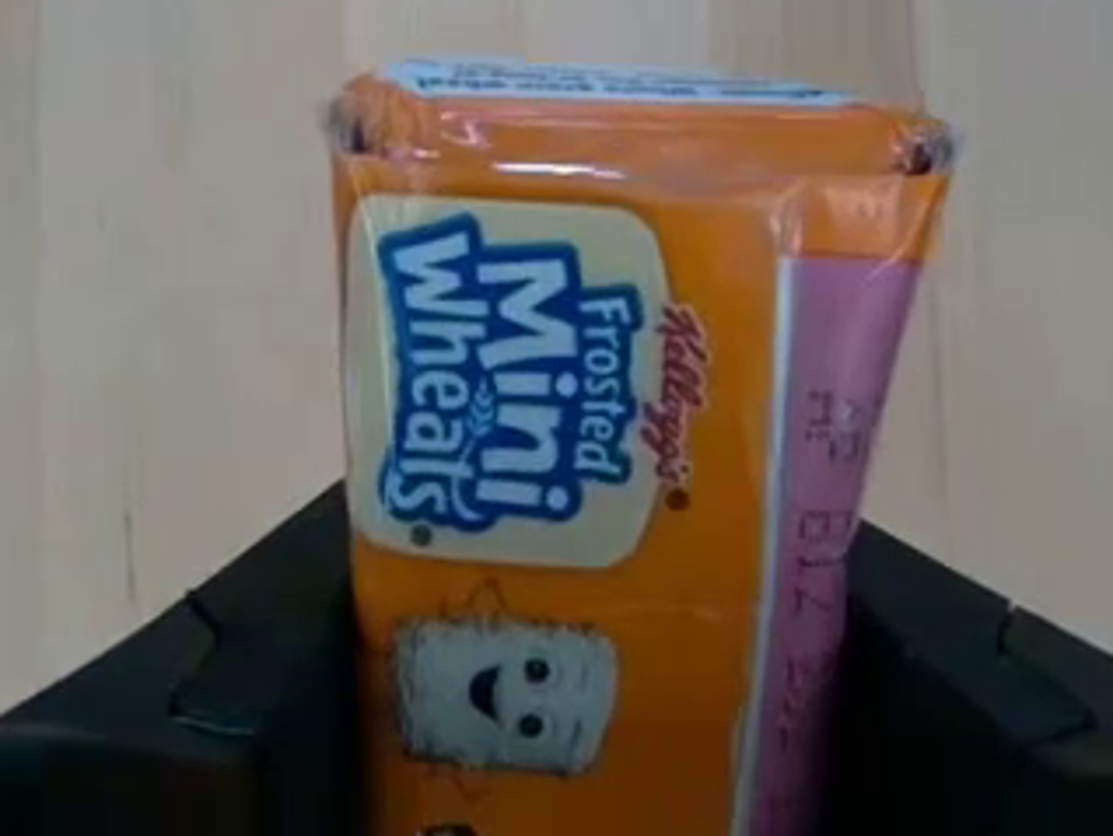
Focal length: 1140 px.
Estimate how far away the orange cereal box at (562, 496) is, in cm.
7.4
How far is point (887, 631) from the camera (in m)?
0.071
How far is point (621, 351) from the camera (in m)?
0.071
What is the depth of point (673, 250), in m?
0.070
